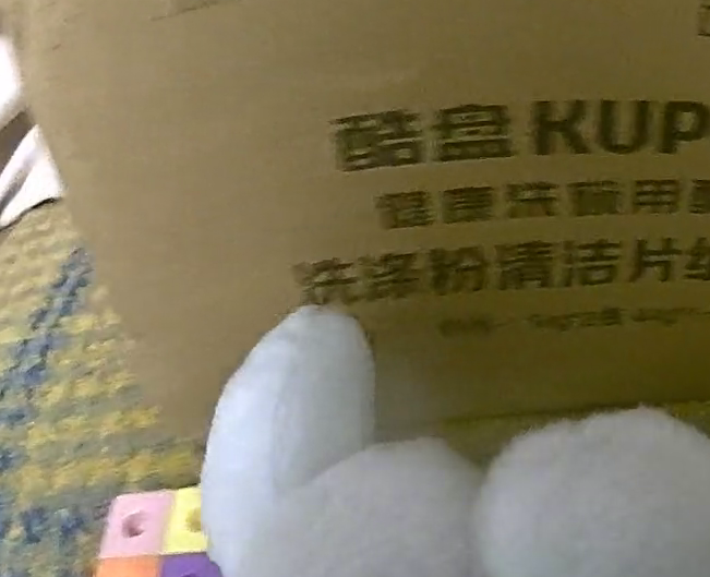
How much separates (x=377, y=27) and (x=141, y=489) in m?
0.15

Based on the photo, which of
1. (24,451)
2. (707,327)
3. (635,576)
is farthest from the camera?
(24,451)

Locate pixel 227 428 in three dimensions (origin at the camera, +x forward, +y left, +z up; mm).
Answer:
(117, 23, -24)

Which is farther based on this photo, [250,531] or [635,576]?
[250,531]

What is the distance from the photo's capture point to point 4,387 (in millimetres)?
255

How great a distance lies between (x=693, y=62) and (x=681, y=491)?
0.09 metres

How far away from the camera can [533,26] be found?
0.12 meters

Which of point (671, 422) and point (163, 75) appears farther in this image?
point (163, 75)

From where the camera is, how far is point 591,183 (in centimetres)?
13.5

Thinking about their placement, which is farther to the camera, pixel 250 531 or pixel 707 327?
pixel 707 327

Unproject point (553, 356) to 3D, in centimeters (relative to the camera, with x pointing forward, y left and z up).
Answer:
(16.7, -5.1, -1.7)

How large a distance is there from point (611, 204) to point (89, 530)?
170mm

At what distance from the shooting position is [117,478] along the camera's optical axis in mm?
200

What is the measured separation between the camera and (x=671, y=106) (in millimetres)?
121

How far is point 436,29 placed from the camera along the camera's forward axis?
11.9 cm

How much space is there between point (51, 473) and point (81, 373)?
0.05 m

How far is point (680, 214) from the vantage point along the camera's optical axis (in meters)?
0.14

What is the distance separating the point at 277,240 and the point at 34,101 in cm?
6.5

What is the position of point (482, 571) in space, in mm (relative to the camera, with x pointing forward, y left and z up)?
(74, -15, -33)

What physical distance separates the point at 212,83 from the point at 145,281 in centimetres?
5.4

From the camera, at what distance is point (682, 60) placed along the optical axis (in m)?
0.12

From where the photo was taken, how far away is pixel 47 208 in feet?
1.28

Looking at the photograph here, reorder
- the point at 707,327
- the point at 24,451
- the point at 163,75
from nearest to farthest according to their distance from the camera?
1. the point at 163,75
2. the point at 707,327
3. the point at 24,451
